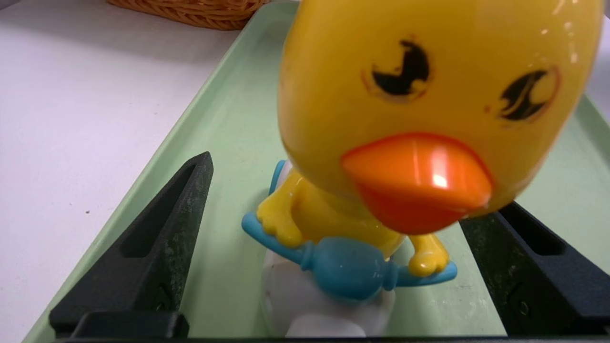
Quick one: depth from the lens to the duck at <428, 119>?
1.5 inches from the camera.
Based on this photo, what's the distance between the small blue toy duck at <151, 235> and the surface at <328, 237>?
I can't find the small blue toy duck in this picture.
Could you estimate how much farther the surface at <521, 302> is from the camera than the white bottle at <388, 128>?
I can't tell, because I don't see any white bottle.
